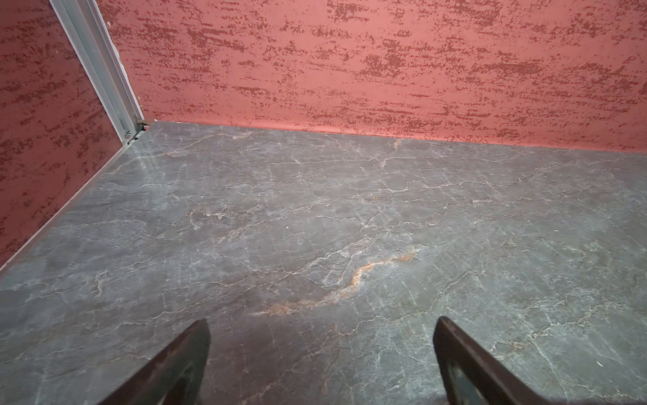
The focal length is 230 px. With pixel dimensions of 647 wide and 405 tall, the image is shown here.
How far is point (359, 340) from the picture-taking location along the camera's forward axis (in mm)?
184

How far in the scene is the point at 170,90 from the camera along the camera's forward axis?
38.7 centimetres

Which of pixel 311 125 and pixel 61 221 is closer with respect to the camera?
pixel 61 221

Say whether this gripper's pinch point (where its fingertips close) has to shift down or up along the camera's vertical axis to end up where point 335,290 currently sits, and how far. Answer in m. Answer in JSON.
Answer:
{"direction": "down", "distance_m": 0.027}

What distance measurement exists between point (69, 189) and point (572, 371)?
1.916ft

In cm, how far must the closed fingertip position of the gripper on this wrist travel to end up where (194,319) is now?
14.0

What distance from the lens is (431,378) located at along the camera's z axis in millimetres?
171

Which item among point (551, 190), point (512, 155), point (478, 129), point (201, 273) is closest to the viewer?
point (201, 273)

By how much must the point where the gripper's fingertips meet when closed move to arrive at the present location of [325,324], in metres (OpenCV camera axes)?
(0.003, 0.046, 0.095)

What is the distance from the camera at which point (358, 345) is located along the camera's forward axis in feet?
0.597

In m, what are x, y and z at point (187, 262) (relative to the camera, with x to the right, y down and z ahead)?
(-0.127, 0.055, 0.216)

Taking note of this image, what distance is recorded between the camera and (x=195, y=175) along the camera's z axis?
303mm

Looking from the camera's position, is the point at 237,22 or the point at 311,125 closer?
the point at 237,22

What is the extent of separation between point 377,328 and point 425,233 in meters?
0.129

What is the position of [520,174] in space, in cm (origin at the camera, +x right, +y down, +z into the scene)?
(34.1, -4.2, 38.7)

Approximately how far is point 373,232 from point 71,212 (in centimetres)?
32.9

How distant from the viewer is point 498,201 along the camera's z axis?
13.00 inches

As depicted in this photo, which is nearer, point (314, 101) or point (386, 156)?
point (386, 156)

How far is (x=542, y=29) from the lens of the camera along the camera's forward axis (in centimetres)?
35.9

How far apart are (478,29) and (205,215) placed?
1.542ft

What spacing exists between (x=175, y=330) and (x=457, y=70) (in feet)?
1.672

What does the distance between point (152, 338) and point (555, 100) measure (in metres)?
0.696

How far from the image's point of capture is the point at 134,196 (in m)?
0.267

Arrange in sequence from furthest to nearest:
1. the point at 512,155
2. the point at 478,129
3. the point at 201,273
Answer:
1. the point at 478,129
2. the point at 512,155
3. the point at 201,273

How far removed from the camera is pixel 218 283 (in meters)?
0.205

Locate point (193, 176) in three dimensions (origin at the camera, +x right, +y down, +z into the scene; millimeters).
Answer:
(-170, -31, 303)

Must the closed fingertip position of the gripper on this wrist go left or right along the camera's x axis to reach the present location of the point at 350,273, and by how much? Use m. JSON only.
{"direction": "right", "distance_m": 0.029}
